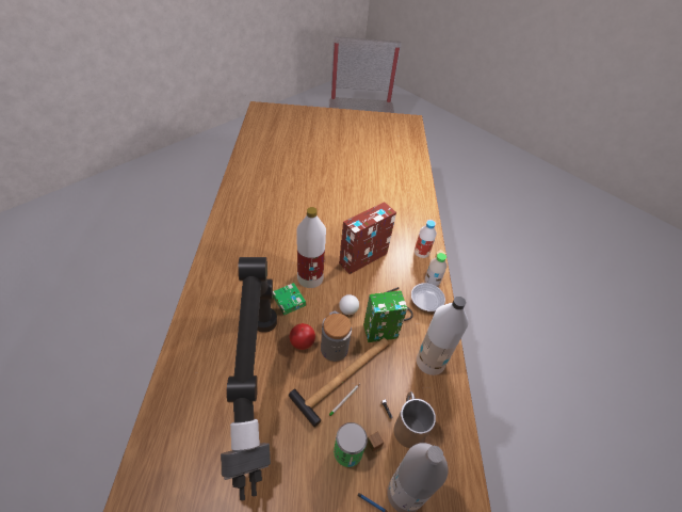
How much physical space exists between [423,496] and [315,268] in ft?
2.313

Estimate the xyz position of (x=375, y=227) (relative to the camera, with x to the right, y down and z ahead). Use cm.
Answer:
(11.2, -9.2, 135.8)

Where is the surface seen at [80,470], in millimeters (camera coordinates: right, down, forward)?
(-1038, 856, 1669)

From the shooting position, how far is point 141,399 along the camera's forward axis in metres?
1.873

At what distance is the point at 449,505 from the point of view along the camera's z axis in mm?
1006

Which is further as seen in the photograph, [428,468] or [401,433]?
[401,433]

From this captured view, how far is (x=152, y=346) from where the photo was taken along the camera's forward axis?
2.048 m

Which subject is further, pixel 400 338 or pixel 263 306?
pixel 400 338

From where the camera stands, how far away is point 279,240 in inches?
60.67

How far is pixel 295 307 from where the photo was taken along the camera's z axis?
4.371ft

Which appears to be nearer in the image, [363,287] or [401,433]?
[401,433]

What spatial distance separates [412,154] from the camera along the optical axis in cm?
196.4

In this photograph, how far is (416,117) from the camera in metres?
2.183

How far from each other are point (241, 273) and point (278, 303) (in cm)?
38.8

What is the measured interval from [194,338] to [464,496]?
33.26 inches

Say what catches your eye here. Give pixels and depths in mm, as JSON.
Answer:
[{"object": "box", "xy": [289, 299], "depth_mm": 1337}, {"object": "bowl", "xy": [427, 297], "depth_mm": 1411}, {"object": "bottle", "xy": [417, 478], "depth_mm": 813}, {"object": "ball", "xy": [348, 304], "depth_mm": 1302}]

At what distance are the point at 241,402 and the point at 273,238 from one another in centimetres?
72.8

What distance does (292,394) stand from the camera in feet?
3.723
